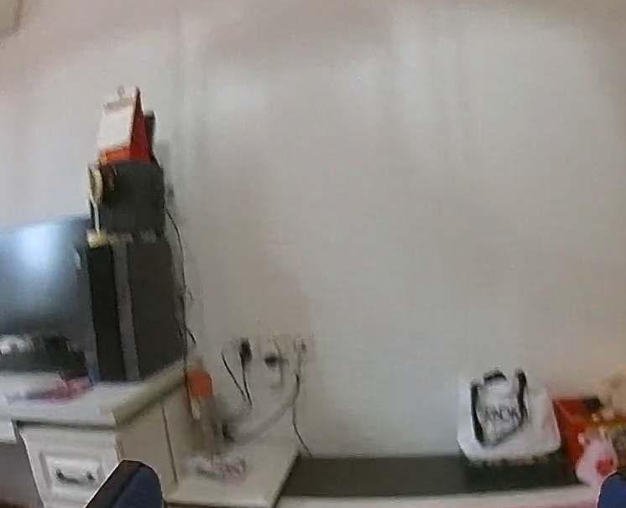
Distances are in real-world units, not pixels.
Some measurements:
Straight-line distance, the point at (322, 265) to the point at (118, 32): 4.0 feet.
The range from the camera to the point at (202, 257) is 5.9 feet.
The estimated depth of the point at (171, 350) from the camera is 5.7 feet.
